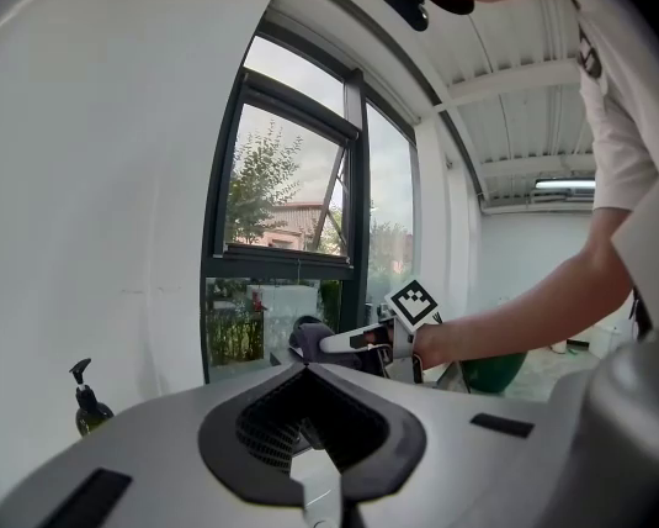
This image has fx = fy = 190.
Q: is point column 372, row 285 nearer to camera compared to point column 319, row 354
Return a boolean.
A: False
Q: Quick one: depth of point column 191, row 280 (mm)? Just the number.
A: 294
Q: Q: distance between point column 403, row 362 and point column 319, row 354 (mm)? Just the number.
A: 126
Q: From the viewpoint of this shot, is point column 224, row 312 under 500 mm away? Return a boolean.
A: False
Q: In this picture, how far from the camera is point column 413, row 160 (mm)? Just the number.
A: 1869
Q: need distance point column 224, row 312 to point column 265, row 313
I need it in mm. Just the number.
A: 195
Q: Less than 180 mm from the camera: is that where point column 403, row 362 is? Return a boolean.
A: False
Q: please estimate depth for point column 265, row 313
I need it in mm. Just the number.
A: 838
